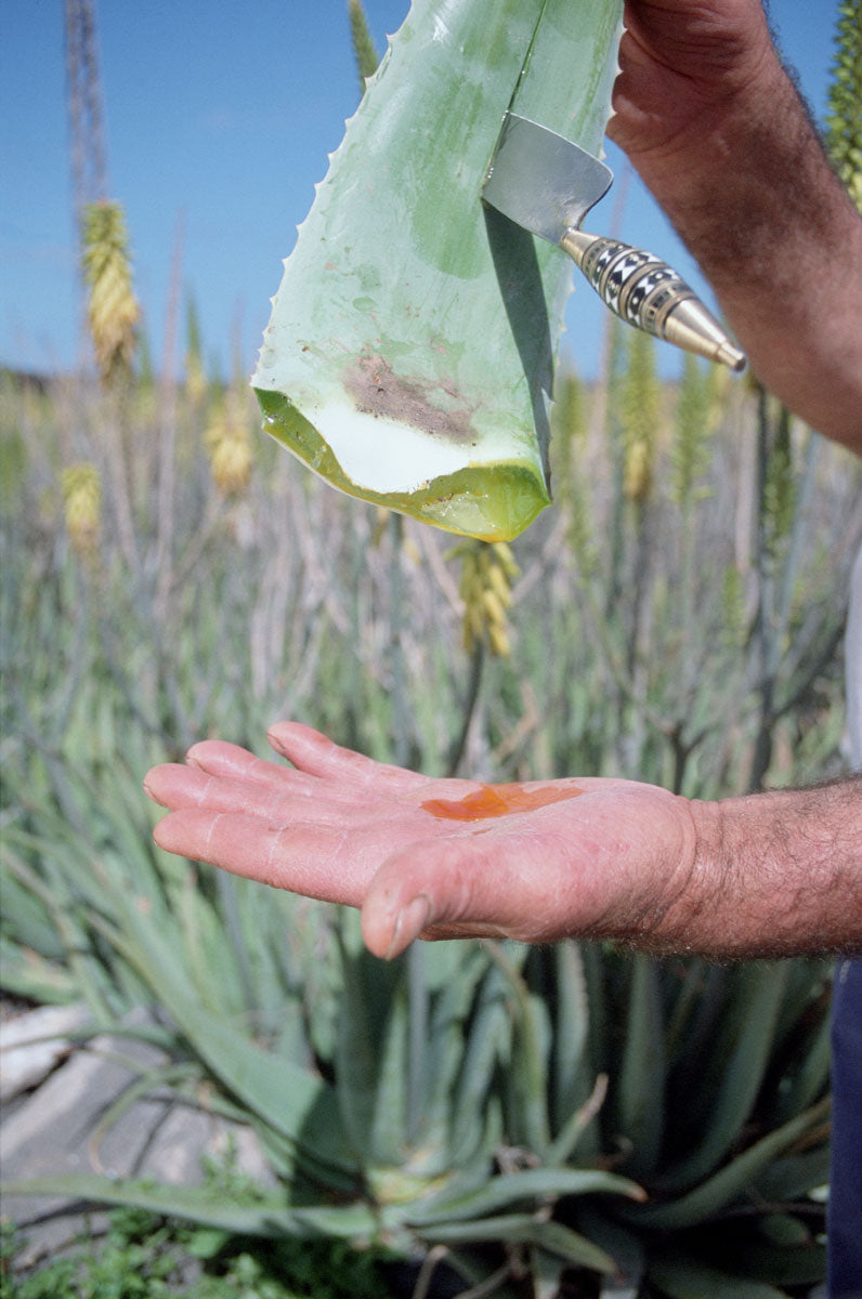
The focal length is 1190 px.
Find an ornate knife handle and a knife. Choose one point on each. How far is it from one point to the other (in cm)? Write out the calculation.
Ornate knife handle: pixel (650, 294), depth ≈ 35.8 cm
Knife: pixel (608, 265), depth ≈ 37.8 cm
Difference across the image ≈ 1.8 cm
Depth difference = 37.8 - 35.8 = 2.0 cm
Straight-line distance = √(difference across the image² + depth difference²) = √(1.8² + 2.0²) = 2.7 cm
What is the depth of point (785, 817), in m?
0.474
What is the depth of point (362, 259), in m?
0.417
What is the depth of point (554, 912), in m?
0.404
